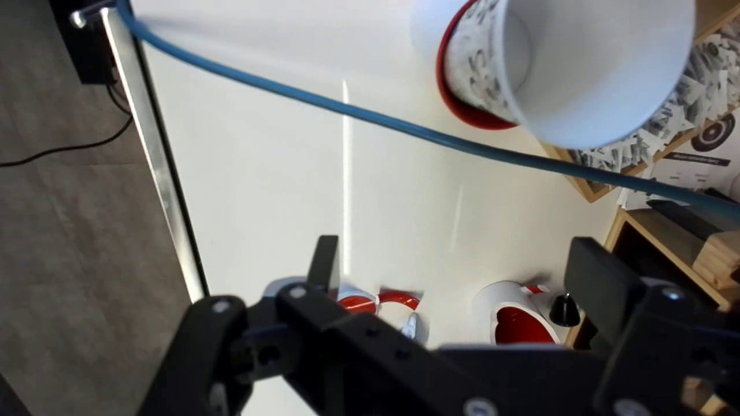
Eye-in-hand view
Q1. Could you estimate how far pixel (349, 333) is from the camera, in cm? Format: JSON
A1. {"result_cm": 9.1}

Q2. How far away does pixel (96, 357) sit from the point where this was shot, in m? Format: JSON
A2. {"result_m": 1.736}

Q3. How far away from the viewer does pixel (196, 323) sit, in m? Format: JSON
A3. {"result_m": 0.101}

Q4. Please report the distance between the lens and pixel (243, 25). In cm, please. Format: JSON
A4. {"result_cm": 32.8}

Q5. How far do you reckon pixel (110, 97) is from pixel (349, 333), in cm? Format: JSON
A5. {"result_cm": 132.7}

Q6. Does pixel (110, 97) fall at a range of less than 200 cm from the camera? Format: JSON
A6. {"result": true}

